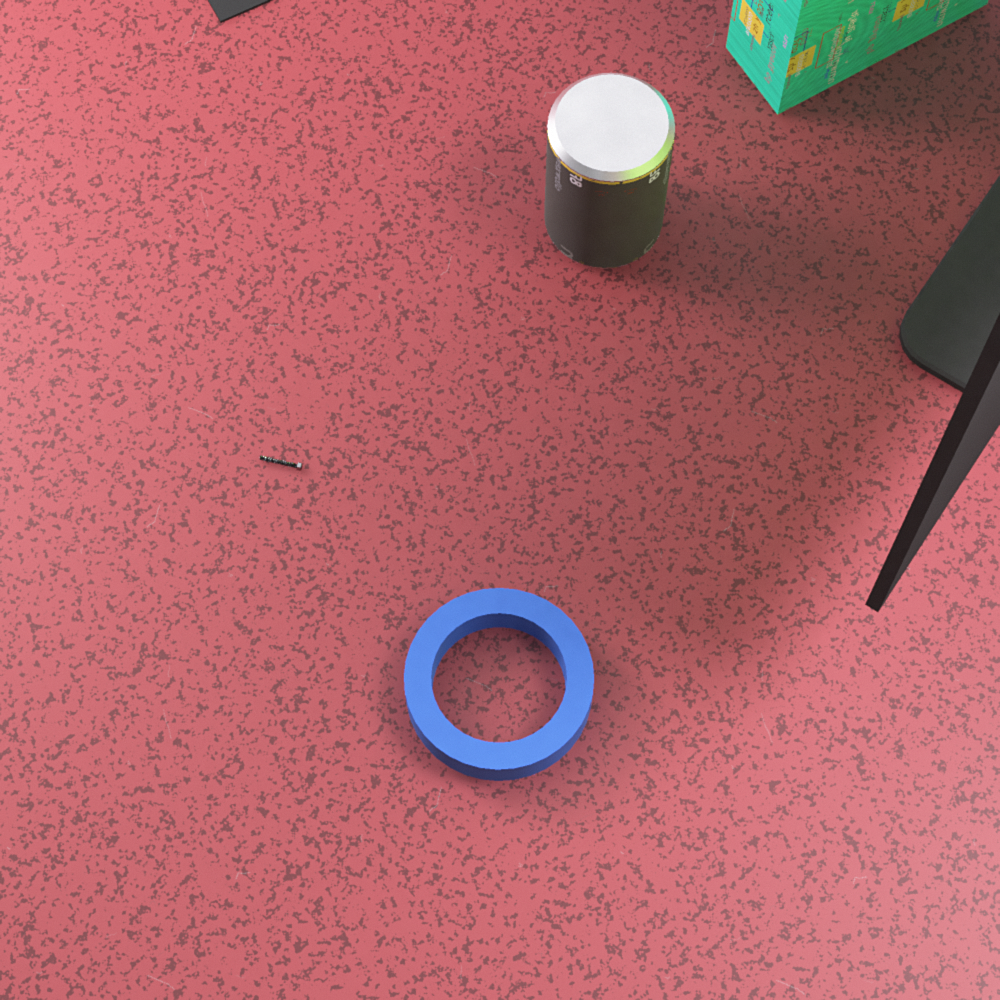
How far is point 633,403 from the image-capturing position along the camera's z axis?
127.2cm

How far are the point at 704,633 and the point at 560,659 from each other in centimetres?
8.6

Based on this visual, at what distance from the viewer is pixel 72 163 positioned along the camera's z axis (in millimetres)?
1338

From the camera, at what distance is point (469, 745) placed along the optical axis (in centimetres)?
116.4

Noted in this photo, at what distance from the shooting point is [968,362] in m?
1.272

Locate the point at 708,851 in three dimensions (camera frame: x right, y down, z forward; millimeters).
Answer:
(115, 194, 1166)

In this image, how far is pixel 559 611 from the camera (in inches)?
47.05

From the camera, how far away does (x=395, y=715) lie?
1196mm

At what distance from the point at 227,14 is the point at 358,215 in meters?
0.174

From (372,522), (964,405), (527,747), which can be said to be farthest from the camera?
(372,522)

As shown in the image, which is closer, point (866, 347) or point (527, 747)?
point (527, 747)

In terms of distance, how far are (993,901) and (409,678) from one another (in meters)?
0.343

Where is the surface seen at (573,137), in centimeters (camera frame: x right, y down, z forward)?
(4.2, -20.9, 121.7)

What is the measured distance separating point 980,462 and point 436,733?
1.202 feet

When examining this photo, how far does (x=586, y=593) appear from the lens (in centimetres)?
122.5

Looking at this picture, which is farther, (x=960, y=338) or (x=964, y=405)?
(x=960, y=338)

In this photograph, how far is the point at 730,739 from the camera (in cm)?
119.1
